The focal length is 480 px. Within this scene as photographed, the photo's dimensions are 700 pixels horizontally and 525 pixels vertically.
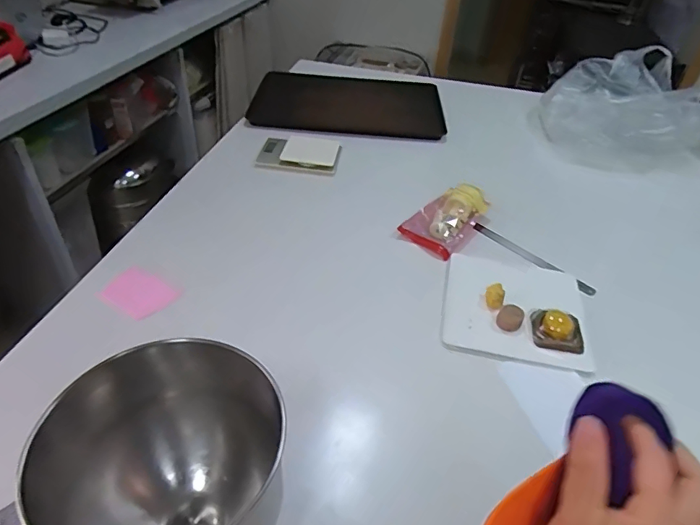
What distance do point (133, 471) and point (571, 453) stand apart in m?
0.483

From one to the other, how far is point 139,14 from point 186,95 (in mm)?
364

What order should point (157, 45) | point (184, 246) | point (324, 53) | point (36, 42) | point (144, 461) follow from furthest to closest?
1. point (324, 53)
2. point (157, 45)
3. point (36, 42)
4. point (184, 246)
5. point (144, 461)

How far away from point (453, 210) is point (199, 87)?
170.3 cm

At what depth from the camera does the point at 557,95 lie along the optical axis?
154.7 centimetres

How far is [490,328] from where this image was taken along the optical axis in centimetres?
85.1

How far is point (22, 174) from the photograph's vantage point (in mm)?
1425

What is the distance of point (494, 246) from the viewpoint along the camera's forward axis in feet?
3.345

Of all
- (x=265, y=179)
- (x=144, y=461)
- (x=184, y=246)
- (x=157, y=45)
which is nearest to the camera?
(x=144, y=461)

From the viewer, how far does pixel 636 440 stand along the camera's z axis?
0.897 feet

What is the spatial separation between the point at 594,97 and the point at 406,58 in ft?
3.618

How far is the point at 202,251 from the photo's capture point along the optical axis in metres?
1.015

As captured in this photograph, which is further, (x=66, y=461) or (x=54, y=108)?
(x=54, y=108)

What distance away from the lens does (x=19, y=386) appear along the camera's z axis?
0.728 meters

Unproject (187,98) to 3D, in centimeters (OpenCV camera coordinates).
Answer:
(-75.9, -76.6, 224.9)

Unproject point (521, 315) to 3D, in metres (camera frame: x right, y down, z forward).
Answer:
(0.306, 0.095, 0.856)

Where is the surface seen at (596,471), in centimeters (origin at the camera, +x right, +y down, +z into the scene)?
(13.6, 11.5, 26.5)

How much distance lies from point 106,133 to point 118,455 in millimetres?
1622

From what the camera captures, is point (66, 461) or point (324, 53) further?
point (324, 53)

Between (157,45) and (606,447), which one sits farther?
(157,45)

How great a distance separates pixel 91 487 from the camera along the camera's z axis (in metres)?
0.514

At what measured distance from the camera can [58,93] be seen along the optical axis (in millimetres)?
1571

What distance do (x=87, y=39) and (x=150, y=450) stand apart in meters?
1.755
